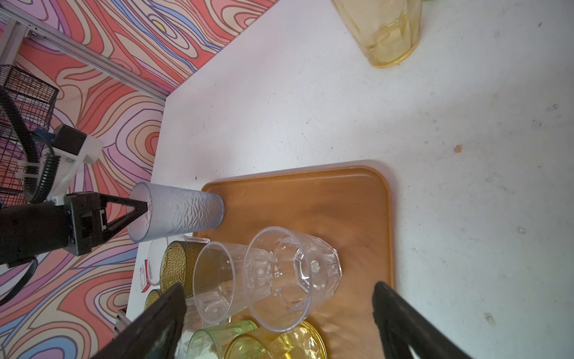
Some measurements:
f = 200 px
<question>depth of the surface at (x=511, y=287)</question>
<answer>Depth: 15.7 centimetres.</answer>
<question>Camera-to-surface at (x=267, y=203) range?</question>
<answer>Looks like 33.0 centimetres.</answer>
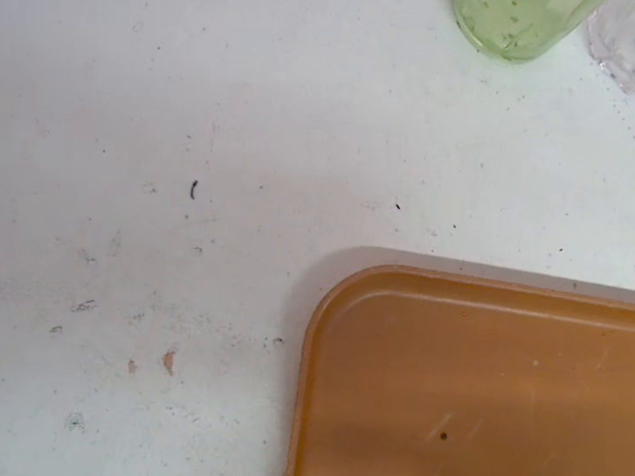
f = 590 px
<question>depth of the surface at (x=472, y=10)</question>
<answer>Depth: 26.5 centimetres.</answer>
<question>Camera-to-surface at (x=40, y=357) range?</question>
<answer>Looks like 23.0 centimetres.</answer>
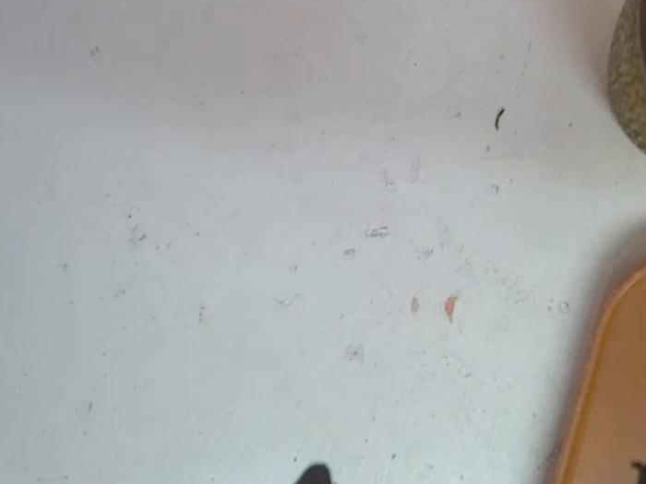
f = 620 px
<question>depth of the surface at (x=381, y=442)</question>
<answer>Depth: 22.1 centimetres.</answer>
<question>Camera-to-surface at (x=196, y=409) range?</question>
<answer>Looks like 23.4 centimetres.</answer>
